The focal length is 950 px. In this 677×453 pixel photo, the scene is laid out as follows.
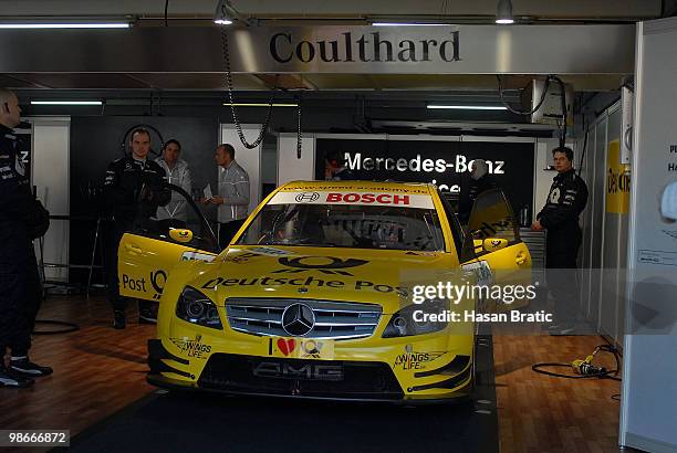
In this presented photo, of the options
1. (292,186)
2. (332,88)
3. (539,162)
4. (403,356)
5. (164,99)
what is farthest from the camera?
(164,99)

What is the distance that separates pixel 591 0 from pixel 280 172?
14.6 feet

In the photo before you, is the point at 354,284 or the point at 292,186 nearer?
the point at 354,284

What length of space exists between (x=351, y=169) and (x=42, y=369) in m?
7.10

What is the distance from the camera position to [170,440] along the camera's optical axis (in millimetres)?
4613

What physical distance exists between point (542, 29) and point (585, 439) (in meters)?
3.15

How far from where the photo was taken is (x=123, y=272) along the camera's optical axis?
6508mm

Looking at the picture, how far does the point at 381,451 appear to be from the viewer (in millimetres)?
4523

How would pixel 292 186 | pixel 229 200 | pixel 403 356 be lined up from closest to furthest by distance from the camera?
pixel 403 356, pixel 292 186, pixel 229 200

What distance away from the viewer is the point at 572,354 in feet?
26.7

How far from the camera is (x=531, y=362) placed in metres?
7.59

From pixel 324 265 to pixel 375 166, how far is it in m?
7.60

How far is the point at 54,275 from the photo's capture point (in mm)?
12148

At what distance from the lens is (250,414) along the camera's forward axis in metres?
5.15

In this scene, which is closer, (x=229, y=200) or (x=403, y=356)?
(x=403, y=356)

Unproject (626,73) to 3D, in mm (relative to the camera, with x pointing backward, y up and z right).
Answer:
(-6781, 1096, 2062)

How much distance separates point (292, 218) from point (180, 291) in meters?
1.34

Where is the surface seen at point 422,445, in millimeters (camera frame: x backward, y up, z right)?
(-4648, -1077, 410)

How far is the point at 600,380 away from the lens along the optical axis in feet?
22.7

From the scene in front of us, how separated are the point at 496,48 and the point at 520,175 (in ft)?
19.6

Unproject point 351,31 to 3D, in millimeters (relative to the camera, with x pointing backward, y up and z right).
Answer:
(-7070, 1456, 95)

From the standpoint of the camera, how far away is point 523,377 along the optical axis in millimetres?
6945

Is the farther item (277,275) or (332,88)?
(332,88)
